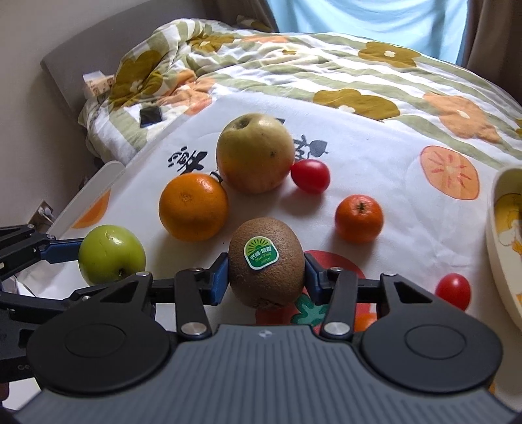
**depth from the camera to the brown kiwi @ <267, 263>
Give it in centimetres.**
12.0 cm

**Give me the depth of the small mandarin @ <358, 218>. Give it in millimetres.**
169 mm

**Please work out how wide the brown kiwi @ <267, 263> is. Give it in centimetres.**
4.0 cm

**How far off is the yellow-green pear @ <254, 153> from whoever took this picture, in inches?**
7.6 in

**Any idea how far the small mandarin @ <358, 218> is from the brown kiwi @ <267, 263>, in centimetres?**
8.6 cm

